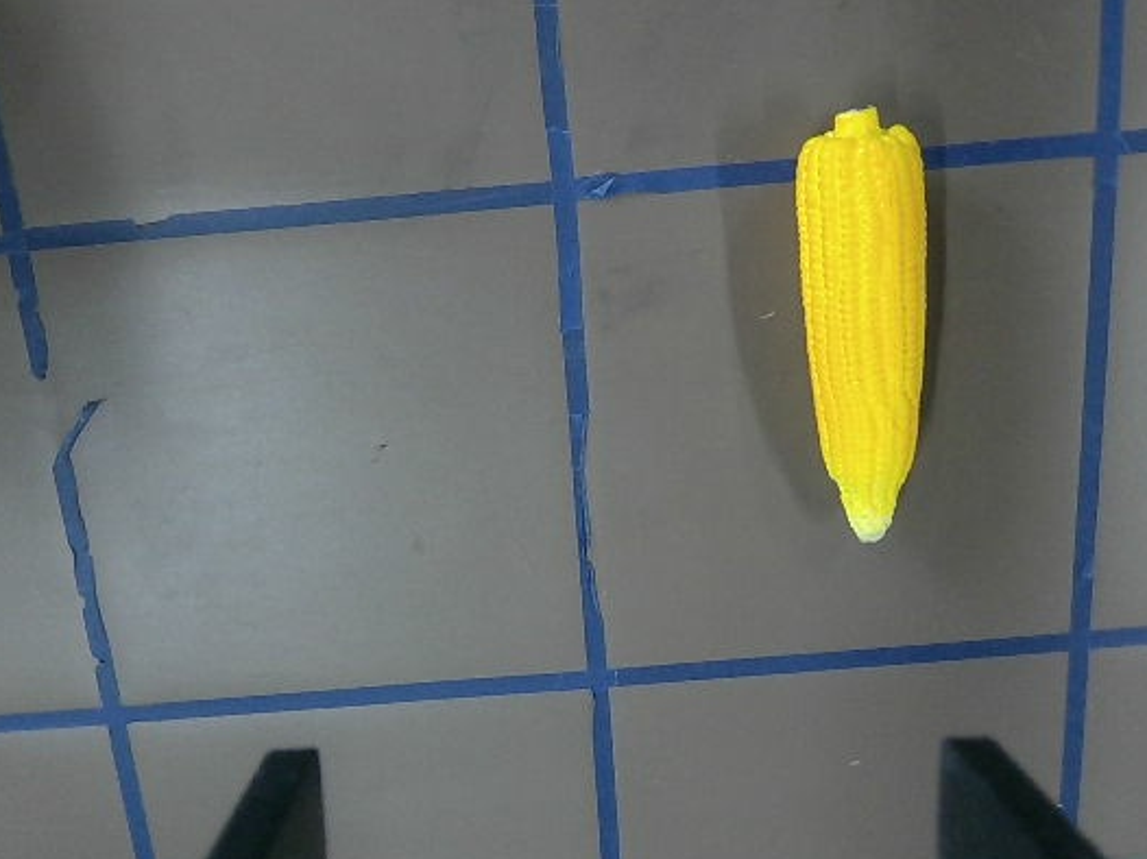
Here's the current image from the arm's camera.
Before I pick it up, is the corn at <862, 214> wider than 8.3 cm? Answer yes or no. No.
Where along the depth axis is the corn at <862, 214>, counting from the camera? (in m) The camera is 0.400 m from the corn at <862, 214>.
